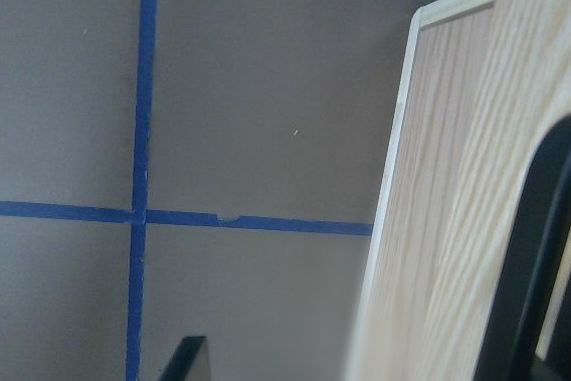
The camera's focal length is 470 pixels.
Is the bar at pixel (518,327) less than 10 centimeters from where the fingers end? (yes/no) yes
